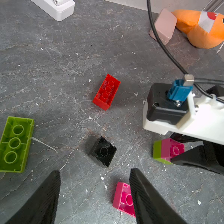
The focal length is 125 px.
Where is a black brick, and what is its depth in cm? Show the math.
Pixel: (103, 151)
Edges: (94, 144), (112, 159)
Size in the image = √((112 - 94)² + (159 - 144)²) = 23 px
Real size ≈ 3.5 cm
Distance = focal length · real size / size in the image = 125 · 3.5 / 23 = 19.0 cm
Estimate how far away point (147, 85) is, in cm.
31.4
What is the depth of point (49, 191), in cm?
8.0
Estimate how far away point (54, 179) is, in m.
0.090
